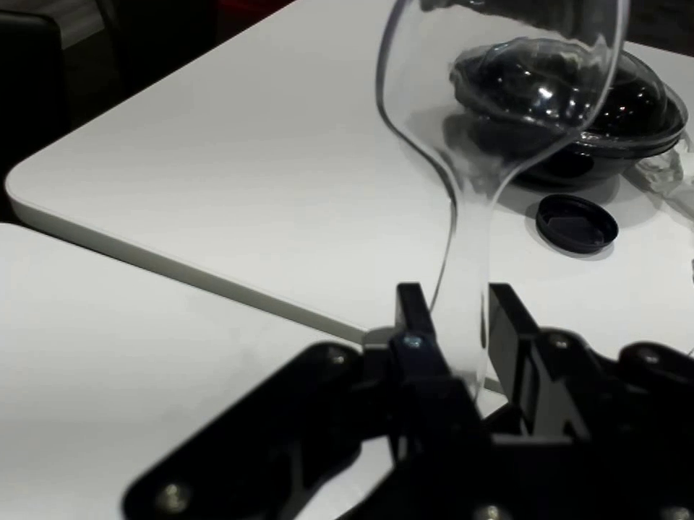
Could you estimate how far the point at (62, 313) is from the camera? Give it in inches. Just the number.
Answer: 16.0
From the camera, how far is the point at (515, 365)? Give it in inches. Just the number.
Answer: 5.4
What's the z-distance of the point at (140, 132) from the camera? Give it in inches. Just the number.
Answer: 23.7
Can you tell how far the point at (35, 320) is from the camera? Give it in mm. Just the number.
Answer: 398
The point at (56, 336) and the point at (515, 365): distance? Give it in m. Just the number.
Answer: 0.362
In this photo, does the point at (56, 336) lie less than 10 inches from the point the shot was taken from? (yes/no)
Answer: No
